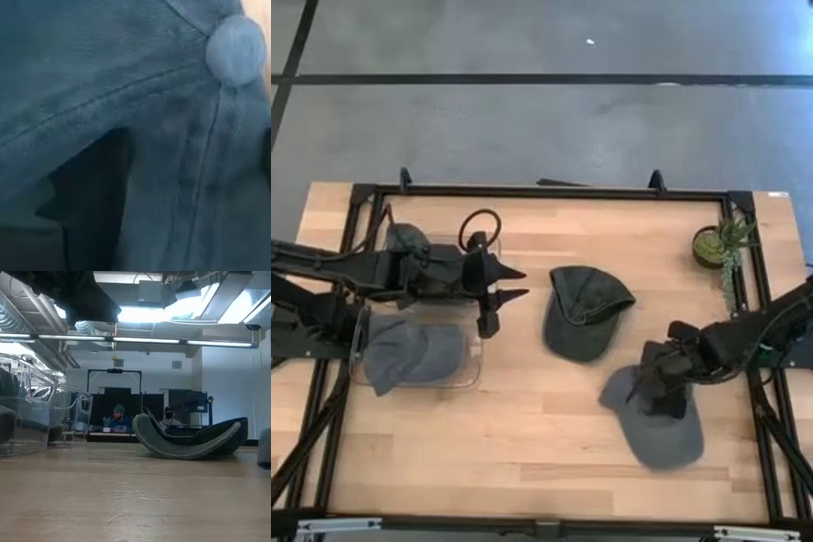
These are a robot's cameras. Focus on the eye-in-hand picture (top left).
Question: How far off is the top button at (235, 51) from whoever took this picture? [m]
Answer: 0.098 meters

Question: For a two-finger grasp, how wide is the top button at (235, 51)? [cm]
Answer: 1.6 centimeters

